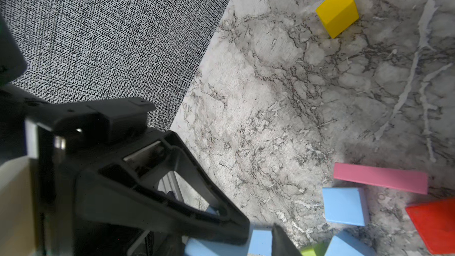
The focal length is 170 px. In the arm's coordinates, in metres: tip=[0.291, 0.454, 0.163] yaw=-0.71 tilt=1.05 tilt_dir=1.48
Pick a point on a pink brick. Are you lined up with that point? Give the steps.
Pink brick: at (410, 181)
Spot straight below the gripper: (228, 237)
Offset right in the picture ≈ 0.078 m
Offset up in the picture ≈ 0.032 m
Picture right, in the arm's axes = (cos(yaw), sin(yaw)) = (cos(-0.71), sin(-0.71)) = (0.758, -0.652)
Picture up, in the arm's axes = (-sin(yaw), cos(yaw)) = (0.652, 0.758)
Move = offset right * picture right + offset up * picture up = 0.078 * (0.758, -0.652) + 0.032 * (0.652, 0.758) = (0.080, -0.027) m
New position = tip + move = (0.291, 0.454) + (0.080, -0.027) = (0.371, 0.427) m
Distance to move = sqrt(0.080^2 + (-0.027)^2) = 0.084 m
Lined up (within 0.02 m)? 0.084 >= 0.02, so no
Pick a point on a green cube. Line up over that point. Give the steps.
Green cube: at (314, 253)
Spot straight below the gripper: (228, 237)
Offset right in the picture ≈ -0.002 m
Offset up in the picture ≈ -0.028 m
Picture right, in the arm's axes = (cos(yaw), sin(yaw)) = (cos(-0.71), sin(-0.71)) = (0.758, -0.652)
Picture up, in the arm's axes = (-sin(yaw), cos(yaw)) = (0.652, 0.758)
Move = offset right * picture right + offset up * picture up = -0.002 * (0.758, -0.652) + (-0.028) * (0.652, 0.758) = (-0.020, -0.020) m
New position = tip + move = (0.291, 0.454) + (-0.020, -0.020) = (0.271, 0.434) m
Distance to move = sqrt((-0.020)^2 + (-0.020)^2) = 0.028 m
Lined up to begin with (within 0.02 m)? 0.028 >= 0.02, so no
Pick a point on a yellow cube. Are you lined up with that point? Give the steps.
Yellow cube: at (338, 13)
Spot straight below the gripper: (228, 237)
Offset right in the picture ≈ 0.061 m
Offset up in the picture ≈ 0.208 m
Picture right, in the arm's axes = (cos(yaw), sin(yaw)) = (cos(-0.71), sin(-0.71)) = (0.758, -0.652)
Picture up, in the arm's axes = (-sin(yaw), cos(yaw)) = (0.652, 0.758)
Move = offset right * picture right + offset up * picture up = 0.061 * (0.758, -0.652) + 0.208 * (0.652, 0.758) = (0.182, 0.118) m
New position = tip + move = (0.291, 0.454) + (0.182, 0.118) = (0.473, 0.572) m
Distance to move = sqrt(0.182^2 + 0.118^2) = 0.217 m
Lined up (within 0.02 m)? 0.217 >= 0.02, so no
